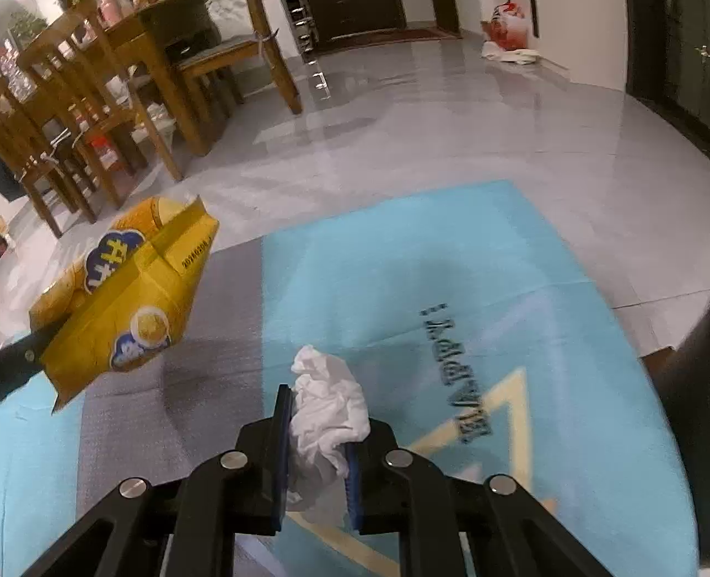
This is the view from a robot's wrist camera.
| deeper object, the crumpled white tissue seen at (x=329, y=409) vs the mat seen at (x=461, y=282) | The mat. |
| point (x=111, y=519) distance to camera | 0.04 m. |
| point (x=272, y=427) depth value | 0.09 m. |
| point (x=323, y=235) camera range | 0.28 m. |
